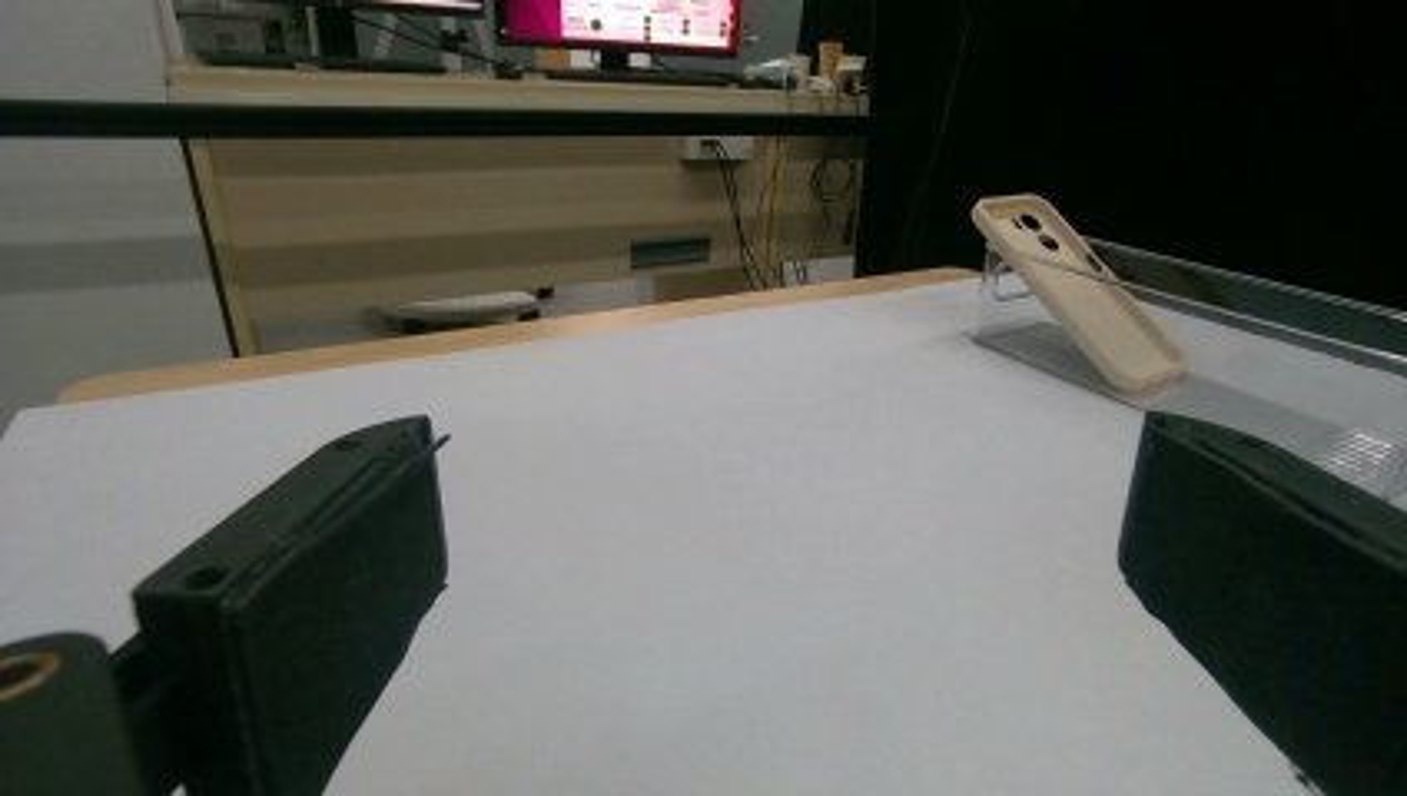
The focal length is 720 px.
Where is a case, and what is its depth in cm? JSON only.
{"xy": [1076, 296], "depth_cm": 47.8}
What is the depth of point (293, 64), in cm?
131.5
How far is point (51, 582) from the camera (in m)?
0.25
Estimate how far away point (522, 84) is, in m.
1.39
